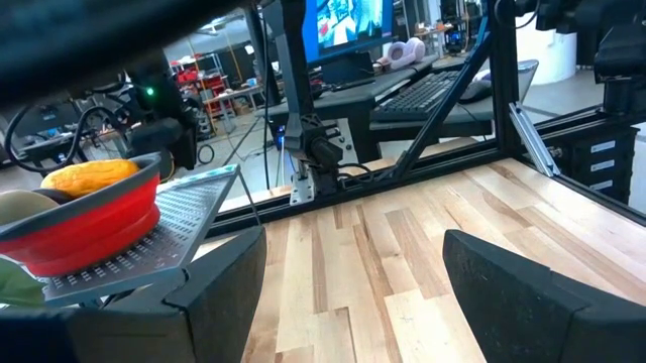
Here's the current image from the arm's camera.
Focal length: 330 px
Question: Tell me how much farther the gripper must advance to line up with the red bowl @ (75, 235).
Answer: Approx. 0.177 m.

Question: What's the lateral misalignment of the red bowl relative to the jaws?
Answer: Left 0.251 m.

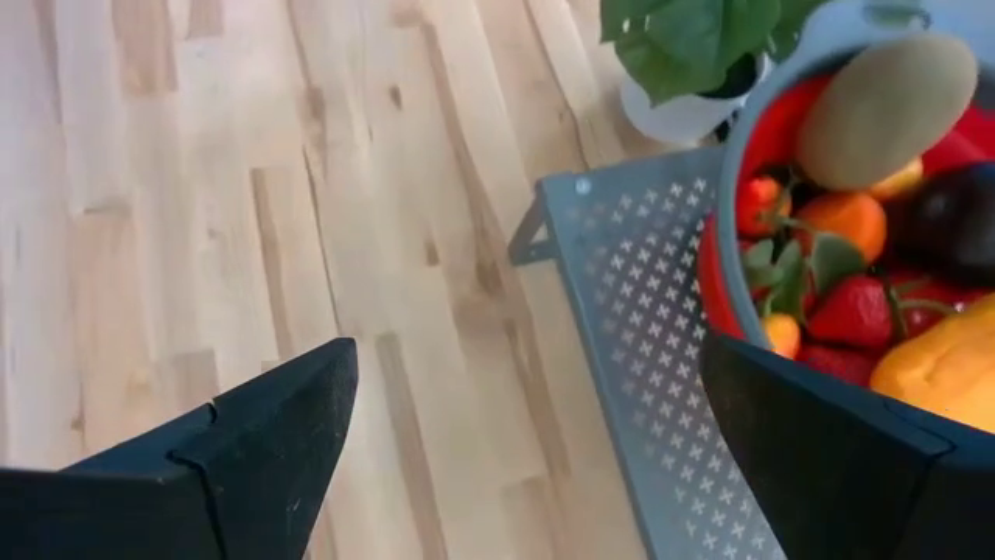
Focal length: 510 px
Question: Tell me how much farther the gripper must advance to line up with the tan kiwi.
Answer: Approx. 0.122 m.

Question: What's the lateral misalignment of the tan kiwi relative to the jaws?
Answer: Right 0.152 m.

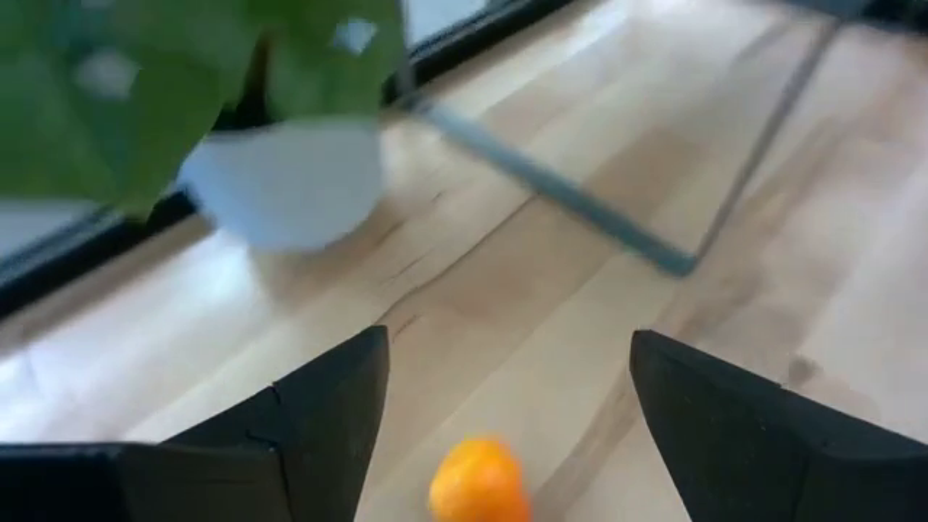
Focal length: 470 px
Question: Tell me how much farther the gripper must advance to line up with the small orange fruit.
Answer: Approx. 0.020 m.

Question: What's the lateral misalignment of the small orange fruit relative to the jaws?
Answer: Left 0.008 m.

